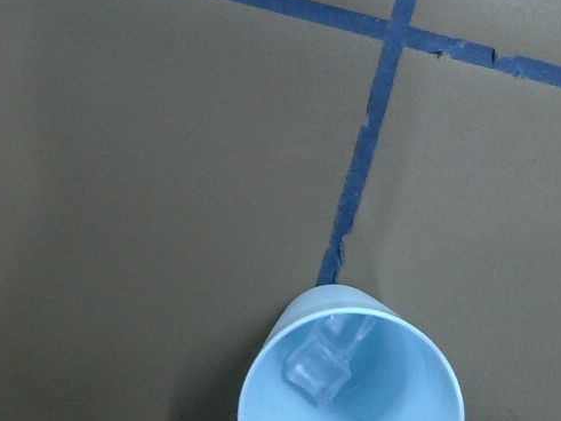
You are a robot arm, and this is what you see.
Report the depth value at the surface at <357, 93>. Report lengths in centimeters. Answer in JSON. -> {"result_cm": 25.5}
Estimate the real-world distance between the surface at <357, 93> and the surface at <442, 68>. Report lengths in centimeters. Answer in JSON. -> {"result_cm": 4.3}
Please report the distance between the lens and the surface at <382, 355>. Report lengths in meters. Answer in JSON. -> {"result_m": 0.255}
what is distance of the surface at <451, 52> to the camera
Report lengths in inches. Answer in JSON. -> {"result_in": 9.9}
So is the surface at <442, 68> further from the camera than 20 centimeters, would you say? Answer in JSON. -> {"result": true}
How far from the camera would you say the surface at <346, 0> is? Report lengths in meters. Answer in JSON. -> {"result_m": 0.251}
